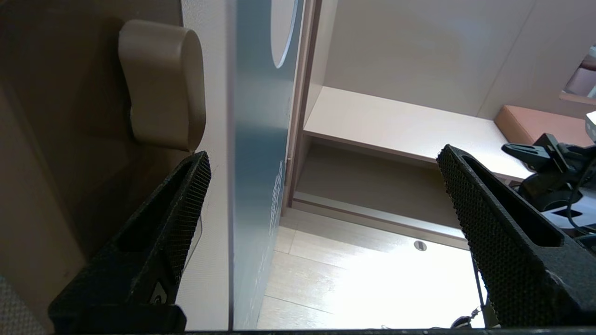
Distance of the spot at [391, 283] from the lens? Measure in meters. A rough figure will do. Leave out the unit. 1.15
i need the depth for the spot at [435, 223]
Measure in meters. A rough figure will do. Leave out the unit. 1.42
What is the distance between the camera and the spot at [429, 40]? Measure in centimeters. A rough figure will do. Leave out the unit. 129
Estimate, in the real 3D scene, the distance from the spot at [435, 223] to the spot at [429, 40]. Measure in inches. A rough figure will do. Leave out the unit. 32
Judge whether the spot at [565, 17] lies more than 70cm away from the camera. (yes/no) Yes
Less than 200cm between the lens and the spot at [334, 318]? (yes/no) Yes
